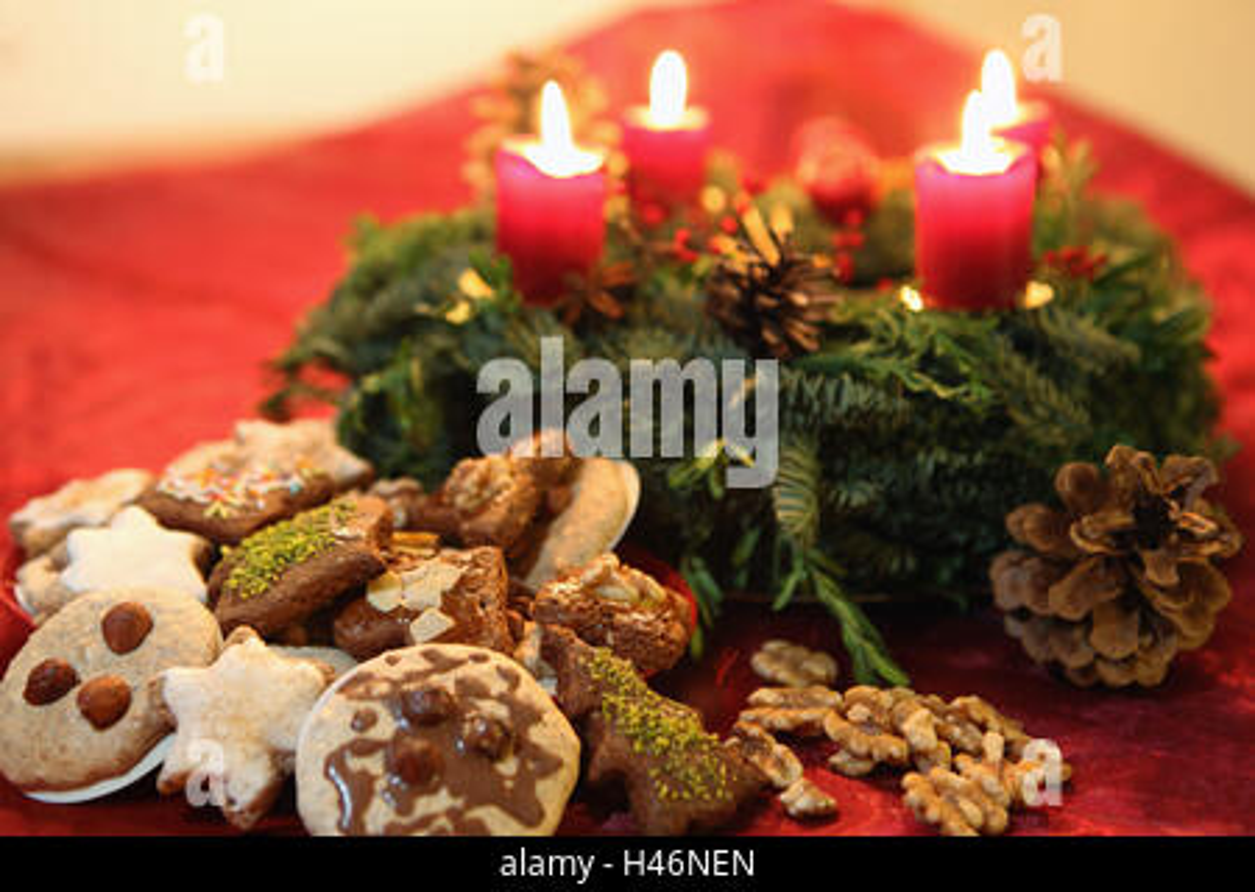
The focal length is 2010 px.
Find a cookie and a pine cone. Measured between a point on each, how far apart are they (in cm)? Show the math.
Cookie: at (436, 748), depth: about 51.2 cm
Pine cone: at (1116, 570), depth: about 58.3 cm
Difference in the image plane: about 19.5 cm
Depth difference = 58.3 - 51.2 = 7.1 cm
Total distance = sqrt(difference in the image plane^2 + depth difference^2) = sqrt(19.5^2 + 7.1^2) = 20.8 cm
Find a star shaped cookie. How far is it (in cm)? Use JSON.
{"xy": [238, 726], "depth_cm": 52.7}
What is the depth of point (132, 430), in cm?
78.6
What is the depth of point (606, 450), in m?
0.631
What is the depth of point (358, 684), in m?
0.527
